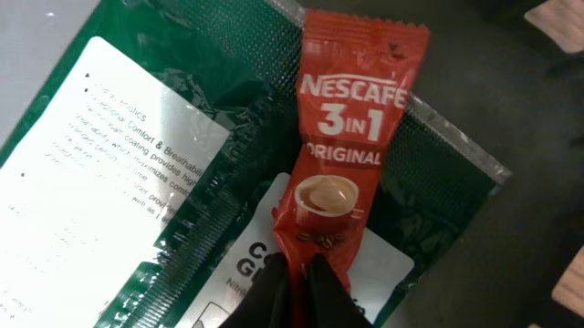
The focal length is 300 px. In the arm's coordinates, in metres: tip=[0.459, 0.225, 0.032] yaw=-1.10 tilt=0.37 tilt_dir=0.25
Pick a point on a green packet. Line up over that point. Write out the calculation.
Green packet: pixel (155, 139)
Going straight down, the gripper lands at: (291, 269)
Offset right in the picture ≈ -0.044 m
Offset up in the picture ≈ 0.041 m
Picture right, in the arm's axes = (cos(yaw), sin(yaw)) = (cos(-1.10), sin(-1.10)) = (0.454, -0.891)
Picture up, in the arm's axes = (-sin(yaw), cos(yaw)) = (0.891, 0.454)
Move = offset right × picture right + offset up × picture up = -0.044 × (0.454, -0.891) + 0.041 × (0.891, 0.454) = (0.017, 0.058) m
Target = tip + move = (0.459, 0.225) + (0.017, 0.058) = (0.476, 0.283) m
Distance to move = √(0.017² + 0.058²) = 0.060 m
Lined up before the move (within 0.02 m)? 0.060 ≥ 0.02, so no
